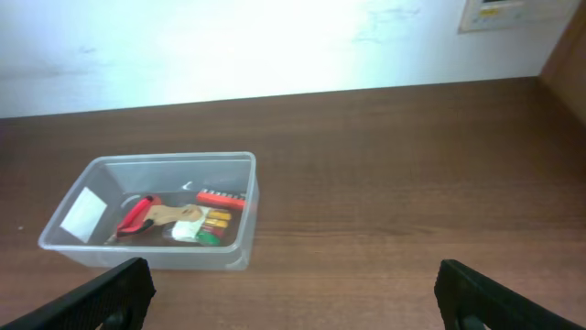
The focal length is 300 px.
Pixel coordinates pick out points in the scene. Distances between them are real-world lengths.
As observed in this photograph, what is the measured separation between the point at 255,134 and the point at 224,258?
1.124 ft

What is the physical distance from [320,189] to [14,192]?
67.4 cm

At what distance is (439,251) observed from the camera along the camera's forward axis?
0.467 metres

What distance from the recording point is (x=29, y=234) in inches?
22.48

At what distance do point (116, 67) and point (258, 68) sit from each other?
14.20 inches

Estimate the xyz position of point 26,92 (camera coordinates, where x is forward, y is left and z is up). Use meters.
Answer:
(0.804, 0.722, 0.196)

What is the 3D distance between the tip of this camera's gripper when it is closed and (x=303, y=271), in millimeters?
397

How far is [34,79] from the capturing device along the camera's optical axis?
77.5 cm

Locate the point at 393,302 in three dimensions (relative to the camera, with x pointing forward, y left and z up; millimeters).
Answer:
(425, -148, -198)

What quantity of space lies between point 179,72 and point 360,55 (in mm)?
452

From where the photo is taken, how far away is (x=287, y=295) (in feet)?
1.462

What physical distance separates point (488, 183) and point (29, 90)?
3.698 ft

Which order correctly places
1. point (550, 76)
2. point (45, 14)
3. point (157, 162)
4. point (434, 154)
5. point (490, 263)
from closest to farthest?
1. point (490, 263)
2. point (157, 162)
3. point (434, 154)
4. point (45, 14)
5. point (550, 76)

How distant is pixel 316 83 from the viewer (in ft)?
2.529

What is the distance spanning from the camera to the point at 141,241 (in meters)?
0.534

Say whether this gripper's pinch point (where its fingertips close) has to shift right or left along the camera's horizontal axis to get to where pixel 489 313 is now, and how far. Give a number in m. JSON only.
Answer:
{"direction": "right", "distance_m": 0.048}

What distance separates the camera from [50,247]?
429 mm

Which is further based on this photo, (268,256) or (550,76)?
(550,76)

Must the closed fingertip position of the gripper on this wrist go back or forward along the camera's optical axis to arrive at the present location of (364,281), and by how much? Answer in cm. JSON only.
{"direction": "forward", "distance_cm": 35.2}

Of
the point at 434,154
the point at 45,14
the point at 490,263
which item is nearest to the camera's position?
the point at 490,263

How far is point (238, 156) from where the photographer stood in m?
0.514

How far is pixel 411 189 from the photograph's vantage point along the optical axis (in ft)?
1.805

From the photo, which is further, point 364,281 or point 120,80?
point 120,80

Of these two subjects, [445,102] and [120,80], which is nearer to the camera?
[445,102]

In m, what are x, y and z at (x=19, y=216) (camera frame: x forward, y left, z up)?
(0.602, 0.554, -0.108)

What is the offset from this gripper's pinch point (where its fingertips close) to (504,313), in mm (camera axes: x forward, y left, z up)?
(-30, -48, 2)

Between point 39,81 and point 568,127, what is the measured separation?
1.262 meters
